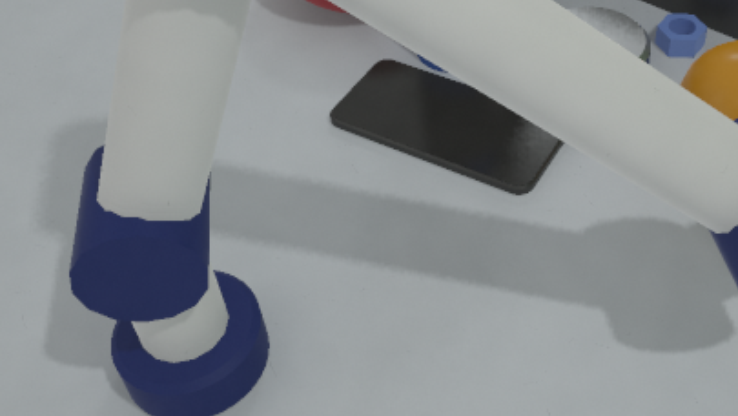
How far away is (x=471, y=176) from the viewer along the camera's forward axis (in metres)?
0.63

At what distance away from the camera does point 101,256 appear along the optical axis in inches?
17.13

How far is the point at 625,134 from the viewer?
386 mm

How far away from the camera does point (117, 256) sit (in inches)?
17.18

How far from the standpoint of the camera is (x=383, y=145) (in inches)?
25.96
